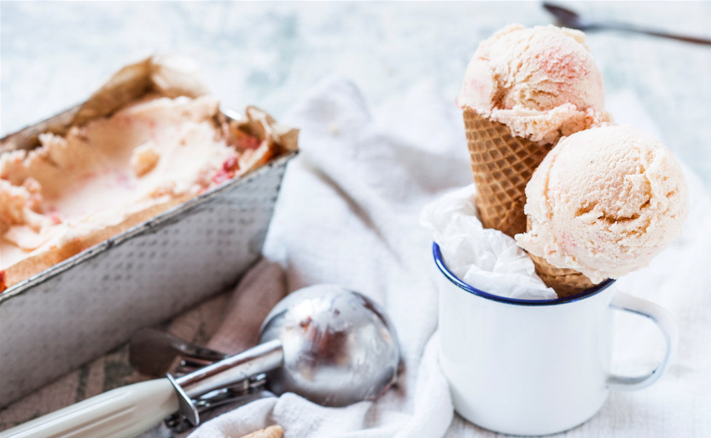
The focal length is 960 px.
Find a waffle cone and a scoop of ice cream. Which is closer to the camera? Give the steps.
Waffle cone: at (500, 171), depth ≈ 41.1 cm
Scoop of ice cream: at (605, 203), depth ≈ 36.7 cm
Compare the depths: 36.7 < 41.1
Answer: scoop of ice cream
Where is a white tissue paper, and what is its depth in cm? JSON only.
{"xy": [481, 249], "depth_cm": 42.1}
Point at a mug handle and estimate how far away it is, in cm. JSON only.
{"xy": [663, 328], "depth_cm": 42.6}
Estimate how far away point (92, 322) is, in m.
0.496
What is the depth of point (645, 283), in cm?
52.8
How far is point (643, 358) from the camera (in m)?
0.483
